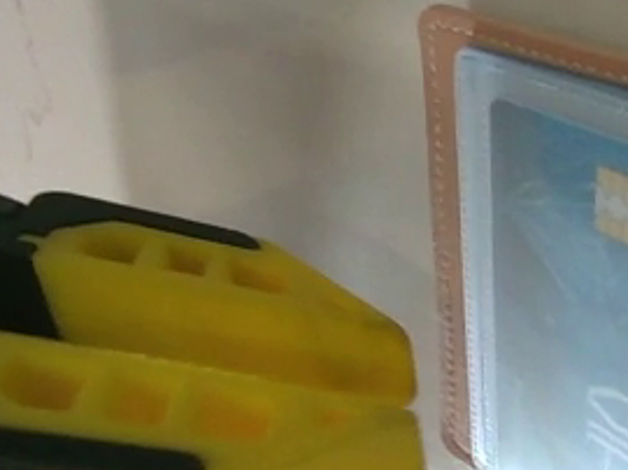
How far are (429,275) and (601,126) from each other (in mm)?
73

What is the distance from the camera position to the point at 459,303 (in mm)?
187

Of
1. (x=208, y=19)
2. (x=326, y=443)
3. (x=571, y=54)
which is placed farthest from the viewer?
(x=208, y=19)

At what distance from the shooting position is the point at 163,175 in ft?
1.062

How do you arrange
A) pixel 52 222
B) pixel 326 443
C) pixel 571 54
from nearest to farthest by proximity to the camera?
pixel 326 443, pixel 571 54, pixel 52 222

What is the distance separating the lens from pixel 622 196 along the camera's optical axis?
135mm

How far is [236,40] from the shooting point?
242mm

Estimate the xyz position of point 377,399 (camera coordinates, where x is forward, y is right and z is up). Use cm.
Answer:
(15.7, 1.1, -2.8)

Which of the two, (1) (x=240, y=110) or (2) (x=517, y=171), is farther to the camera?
(1) (x=240, y=110)

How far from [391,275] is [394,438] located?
0.090 metres

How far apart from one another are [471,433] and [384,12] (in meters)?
0.091

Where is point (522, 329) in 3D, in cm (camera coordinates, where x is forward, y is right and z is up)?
(16.6, 3.9, -1.7)

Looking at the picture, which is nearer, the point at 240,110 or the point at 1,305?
the point at 1,305

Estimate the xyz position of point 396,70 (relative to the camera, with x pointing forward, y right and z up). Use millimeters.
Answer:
(186, 17, 33)

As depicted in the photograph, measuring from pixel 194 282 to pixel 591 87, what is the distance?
0.234ft

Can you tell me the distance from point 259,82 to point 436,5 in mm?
79

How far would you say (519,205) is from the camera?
0.157m

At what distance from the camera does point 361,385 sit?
0.512 ft

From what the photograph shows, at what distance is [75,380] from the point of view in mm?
127

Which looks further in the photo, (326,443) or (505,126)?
(505,126)

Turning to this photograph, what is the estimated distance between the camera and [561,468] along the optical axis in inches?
6.64

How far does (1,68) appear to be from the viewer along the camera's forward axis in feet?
1.485

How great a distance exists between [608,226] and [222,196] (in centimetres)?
16.5
